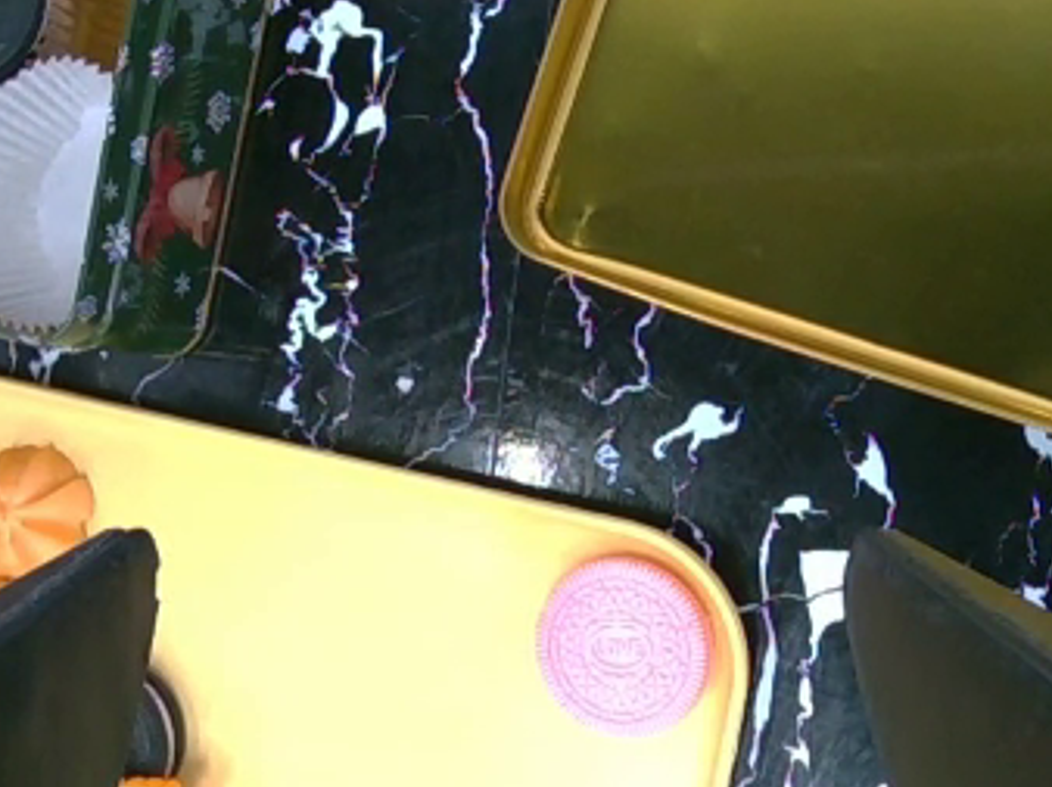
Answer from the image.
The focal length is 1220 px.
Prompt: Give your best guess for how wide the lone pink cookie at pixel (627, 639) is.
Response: Around 0.044 m, I'd say.

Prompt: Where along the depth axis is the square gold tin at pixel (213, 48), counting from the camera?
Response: Close to 0.328 m.

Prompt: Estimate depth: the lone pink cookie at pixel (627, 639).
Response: 0.298 m from the camera.

